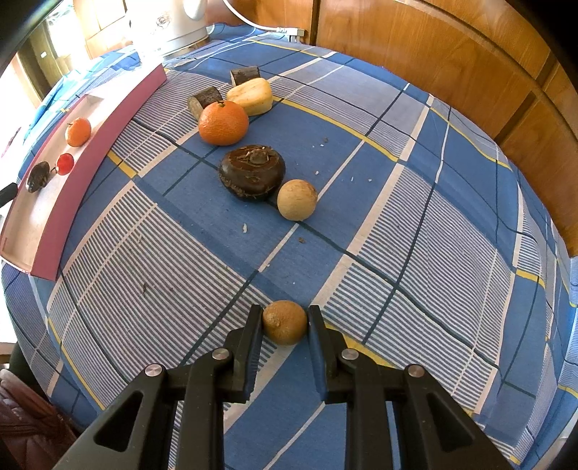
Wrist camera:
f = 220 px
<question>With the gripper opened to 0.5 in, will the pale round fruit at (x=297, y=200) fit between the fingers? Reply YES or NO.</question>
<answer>NO</answer>
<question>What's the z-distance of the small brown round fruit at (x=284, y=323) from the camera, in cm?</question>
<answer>10.8 cm</answer>
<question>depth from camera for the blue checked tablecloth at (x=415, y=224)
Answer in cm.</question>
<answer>15.0 cm</answer>
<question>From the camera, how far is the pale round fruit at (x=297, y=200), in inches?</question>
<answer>5.1 in</answer>
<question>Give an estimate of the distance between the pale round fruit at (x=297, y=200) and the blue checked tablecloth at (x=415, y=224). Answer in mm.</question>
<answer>97 mm</answer>
